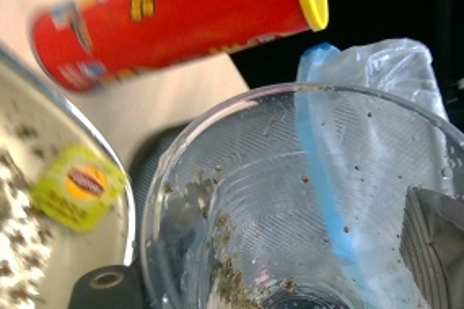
Question: If the photo were flipped vertically, which side would the yellow tea-bag tag located at (82, 184) be on, left or right?
[A] left
[B] right
Answer: A

Question: Turned upside down by a half turn, would the image show the yellow tea-bag tag located at (82, 184) in its right half?
[A] no
[B] yes
Answer: B

